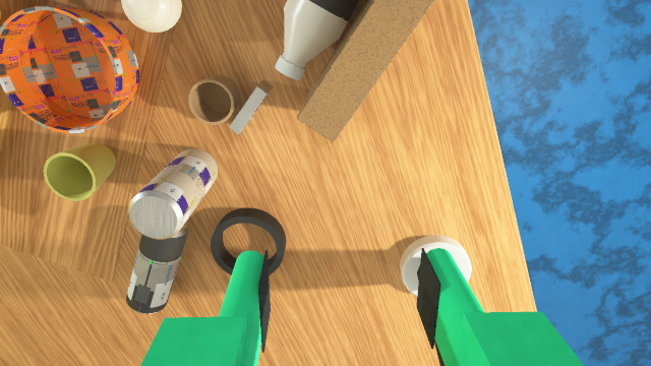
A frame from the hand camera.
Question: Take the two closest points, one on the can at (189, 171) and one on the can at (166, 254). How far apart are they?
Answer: 45 millimeters

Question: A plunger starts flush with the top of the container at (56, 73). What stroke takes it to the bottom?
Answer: 46 millimeters

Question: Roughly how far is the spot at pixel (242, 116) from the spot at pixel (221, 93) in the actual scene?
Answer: 50 millimeters

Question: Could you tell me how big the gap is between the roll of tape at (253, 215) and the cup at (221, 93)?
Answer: 122 millimeters

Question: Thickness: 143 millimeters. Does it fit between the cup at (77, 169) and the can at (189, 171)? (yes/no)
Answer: No

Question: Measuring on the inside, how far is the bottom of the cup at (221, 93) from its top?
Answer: 36 millimeters

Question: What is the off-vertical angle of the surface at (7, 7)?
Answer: 0 degrees

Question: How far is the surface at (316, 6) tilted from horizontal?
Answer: 3 degrees

